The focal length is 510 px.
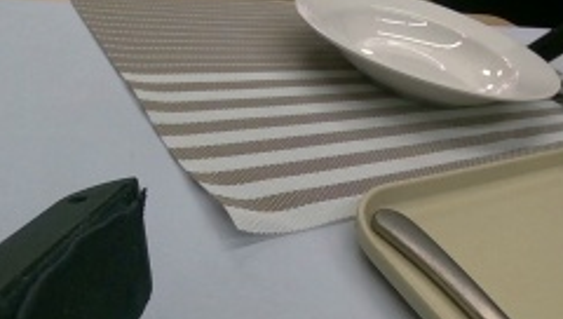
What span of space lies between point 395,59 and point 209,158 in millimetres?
223

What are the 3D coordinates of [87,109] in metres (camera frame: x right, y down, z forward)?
(-0.096, -0.025, 0.269)

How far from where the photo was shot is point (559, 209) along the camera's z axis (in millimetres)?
274

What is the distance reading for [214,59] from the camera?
1.158 feet

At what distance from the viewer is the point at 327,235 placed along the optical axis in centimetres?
22.1

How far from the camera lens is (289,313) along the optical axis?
18.1 cm

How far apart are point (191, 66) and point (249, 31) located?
0.10 meters

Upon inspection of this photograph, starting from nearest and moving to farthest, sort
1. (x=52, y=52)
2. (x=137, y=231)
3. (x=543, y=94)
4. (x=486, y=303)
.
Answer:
1. (x=137, y=231)
2. (x=486, y=303)
3. (x=52, y=52)
4. (x=543, y=94)

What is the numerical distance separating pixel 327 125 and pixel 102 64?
13.6cm

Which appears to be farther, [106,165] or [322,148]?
[322,148]

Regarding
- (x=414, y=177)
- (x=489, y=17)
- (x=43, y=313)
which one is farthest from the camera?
(x=489, y=17)

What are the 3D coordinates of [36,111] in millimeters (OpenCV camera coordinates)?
(-115, -22, 259)

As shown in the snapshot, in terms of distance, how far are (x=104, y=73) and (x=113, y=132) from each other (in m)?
0.06

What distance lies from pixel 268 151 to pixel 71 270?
0.663ft

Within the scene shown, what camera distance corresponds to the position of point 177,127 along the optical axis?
0.27 meters

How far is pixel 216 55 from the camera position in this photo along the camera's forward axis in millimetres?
361

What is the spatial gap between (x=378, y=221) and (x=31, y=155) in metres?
0.15

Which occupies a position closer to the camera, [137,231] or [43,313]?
[43,313]

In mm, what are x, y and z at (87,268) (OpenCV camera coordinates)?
(-26, 15, 73)

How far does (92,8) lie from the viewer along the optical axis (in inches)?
15.24

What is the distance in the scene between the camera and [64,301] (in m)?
0.07

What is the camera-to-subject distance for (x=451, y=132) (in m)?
0.34

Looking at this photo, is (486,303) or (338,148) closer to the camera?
(486,303)
